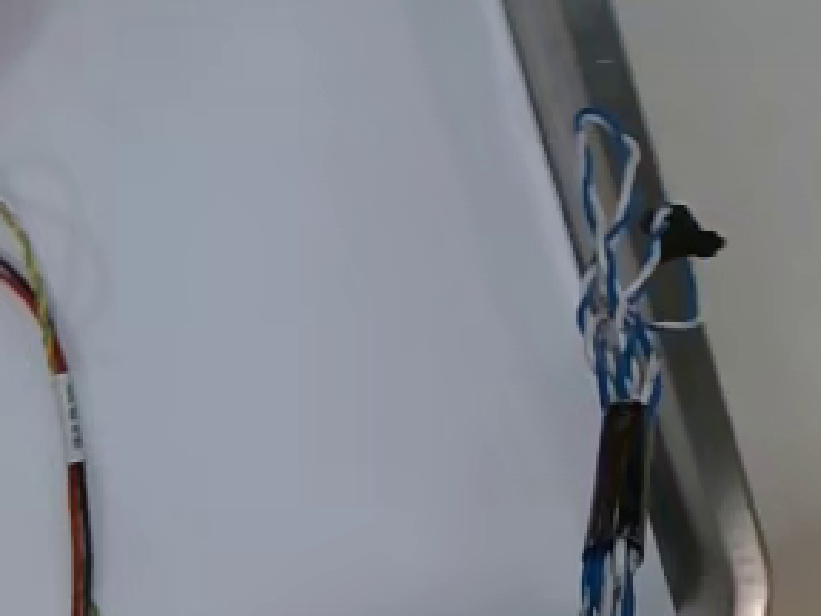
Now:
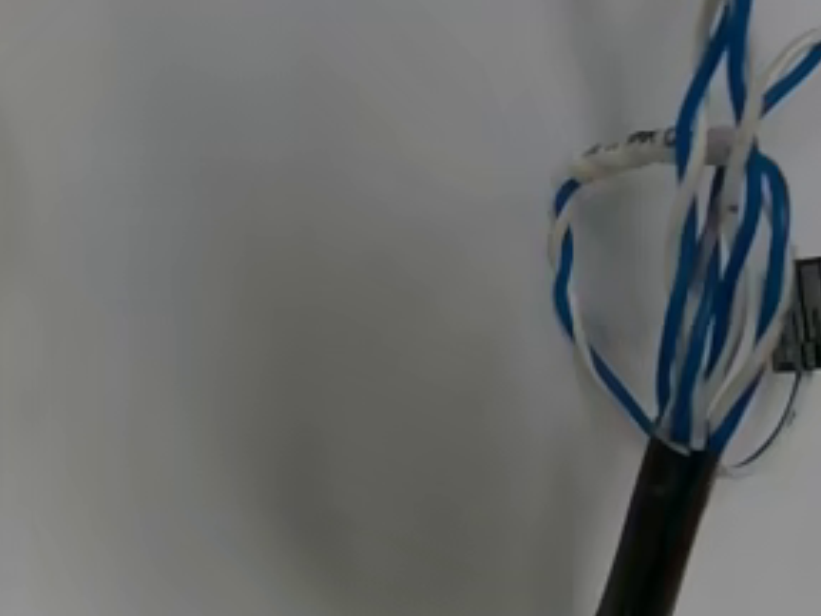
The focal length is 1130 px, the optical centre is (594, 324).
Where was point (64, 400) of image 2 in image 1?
[124, 353]
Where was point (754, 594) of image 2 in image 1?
[401, 409]
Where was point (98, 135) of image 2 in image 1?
[133, 253]
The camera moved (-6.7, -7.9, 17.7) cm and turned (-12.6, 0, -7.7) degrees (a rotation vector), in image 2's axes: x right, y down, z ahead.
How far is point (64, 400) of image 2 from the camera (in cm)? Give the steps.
In image 1: (124, 353)
Lens distortion: small
Without the rotation = (124, 353) rotated by (12.6, 0, 7.7) degrees = (130, 37)
Shift in y = 37 − 400 = -363 px
Pixels from centre = 37 − 324 = -287 px
Depth = (focal length × move down − pixels from centre × move ahead) / shift = (1130 × (-7.9) − (-287) × 17.7) / (-363) = (-8927 − (-5079.9)) / (-363) = -3847.1 / (-363) = 10.6 cm
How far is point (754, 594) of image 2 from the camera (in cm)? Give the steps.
In image 1: (401, 409)
Lens distortion: small
Without the rotation = (401, 409) rotated by (12.6, 0, 7.7) degrees = (406, 133)
Shift in y = 133 − 594 = -461 px
Pixels from centre = 133 − 324 = -191 px
Depth = (focal length × move down − pixels from centre × move ahead) / shift = (1130 × (-7.9) − (-191) × 17.7) / (-461) = (-8927 − (-3380.7)) / (-461) = -5546.3 / (-461) = 12.0 cm
